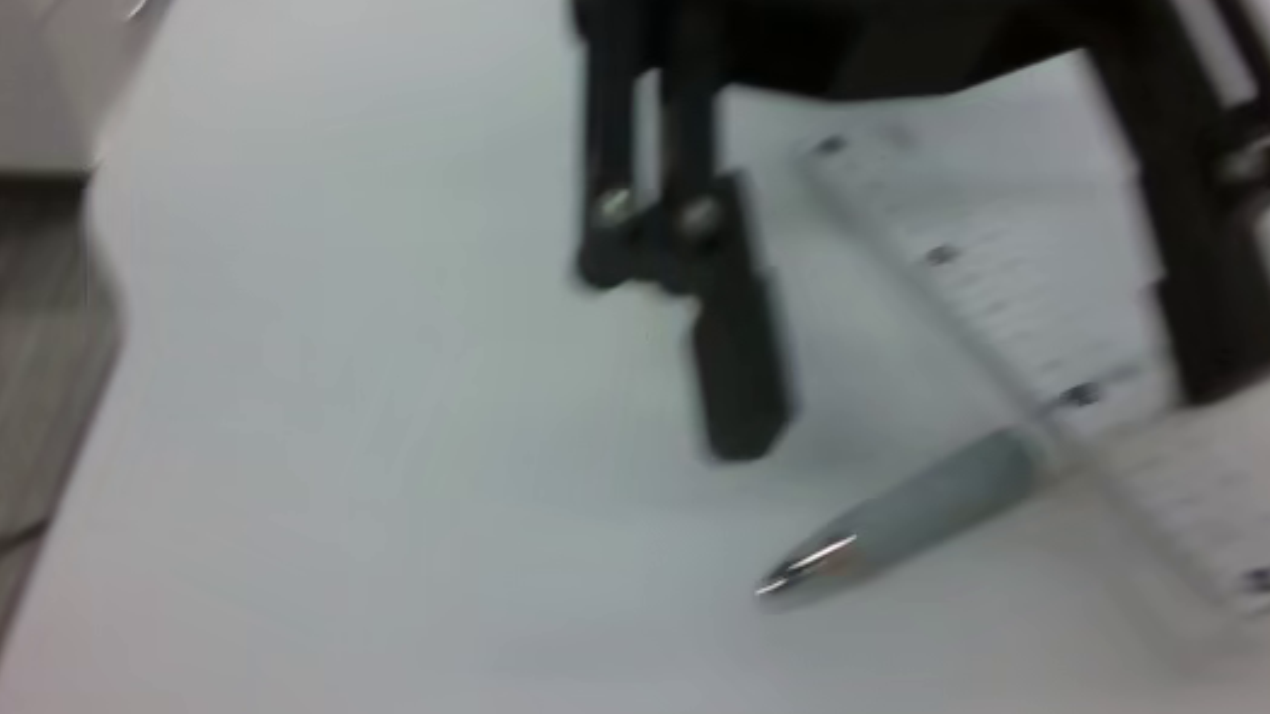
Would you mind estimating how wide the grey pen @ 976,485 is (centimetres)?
Something like 1.1 centimetres.
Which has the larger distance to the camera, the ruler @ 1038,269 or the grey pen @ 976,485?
The ruler, it's more distant.
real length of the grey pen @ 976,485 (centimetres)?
I make the grey pen @ 976,485 about 5.8 centimetres.
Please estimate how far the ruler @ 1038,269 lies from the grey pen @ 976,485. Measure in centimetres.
I'd say 6.4 centimetres.
